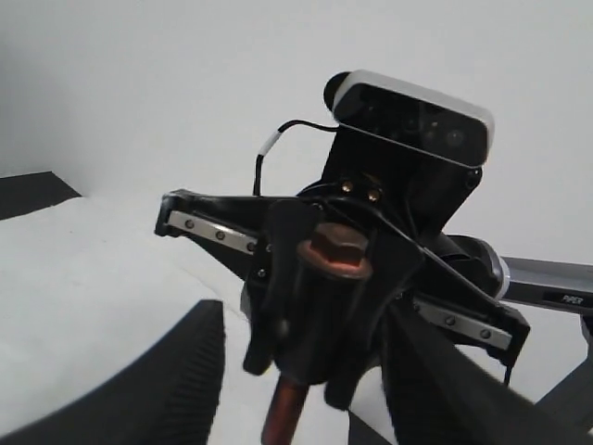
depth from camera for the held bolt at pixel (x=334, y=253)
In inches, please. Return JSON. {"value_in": 5}
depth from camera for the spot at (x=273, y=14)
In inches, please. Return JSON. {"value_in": 25}
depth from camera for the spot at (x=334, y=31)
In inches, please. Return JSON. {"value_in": 24}
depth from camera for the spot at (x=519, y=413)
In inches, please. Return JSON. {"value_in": 3}
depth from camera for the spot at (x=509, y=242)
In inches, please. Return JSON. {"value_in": 25}
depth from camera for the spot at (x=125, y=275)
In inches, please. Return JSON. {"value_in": 27}
